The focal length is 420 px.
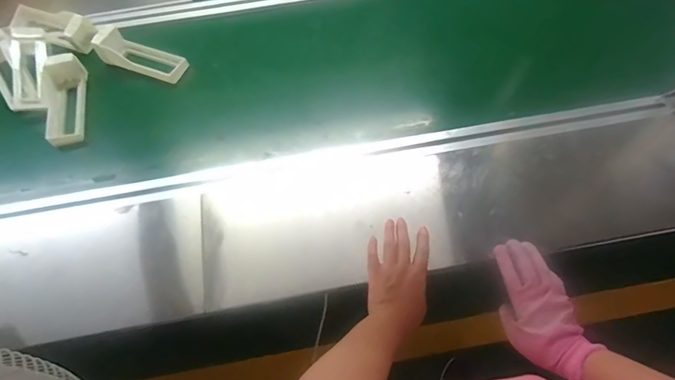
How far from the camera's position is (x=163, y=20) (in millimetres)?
805

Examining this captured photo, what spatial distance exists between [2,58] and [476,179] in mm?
866

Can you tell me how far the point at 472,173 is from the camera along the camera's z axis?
639 mm

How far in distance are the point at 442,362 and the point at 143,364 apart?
92.8 cm

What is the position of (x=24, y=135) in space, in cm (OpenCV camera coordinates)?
(-65.5, -11.4, 87.4)

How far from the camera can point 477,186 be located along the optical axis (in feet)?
2.049

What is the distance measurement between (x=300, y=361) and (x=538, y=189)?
3.466ft

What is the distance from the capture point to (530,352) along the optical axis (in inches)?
20.40

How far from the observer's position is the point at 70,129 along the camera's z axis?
0.705 metres

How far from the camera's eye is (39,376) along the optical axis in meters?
0.345

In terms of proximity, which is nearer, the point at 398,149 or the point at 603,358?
the point at 603,358

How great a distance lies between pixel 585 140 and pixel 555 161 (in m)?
0.069

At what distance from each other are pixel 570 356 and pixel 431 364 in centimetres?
79.9

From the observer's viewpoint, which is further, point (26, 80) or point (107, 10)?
point (107, 10)

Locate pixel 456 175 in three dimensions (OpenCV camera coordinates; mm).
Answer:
(179, -22, 634)

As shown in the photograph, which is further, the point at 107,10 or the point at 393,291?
the point at 107,10

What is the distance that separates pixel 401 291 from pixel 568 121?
0.419 m

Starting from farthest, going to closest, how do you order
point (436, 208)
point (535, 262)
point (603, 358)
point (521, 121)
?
1. point (521, 121)
2. point (436, 208)
3. point (535, 262)
4. point (603, 358)

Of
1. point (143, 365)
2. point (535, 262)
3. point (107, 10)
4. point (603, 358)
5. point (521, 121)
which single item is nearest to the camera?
point (603, 358)

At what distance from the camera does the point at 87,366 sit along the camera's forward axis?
3.981 feet

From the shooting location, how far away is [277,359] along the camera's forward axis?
141.1 cm

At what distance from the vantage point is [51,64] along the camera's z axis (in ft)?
2.357

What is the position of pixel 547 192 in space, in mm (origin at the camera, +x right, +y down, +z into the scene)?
(315, 3, 632)
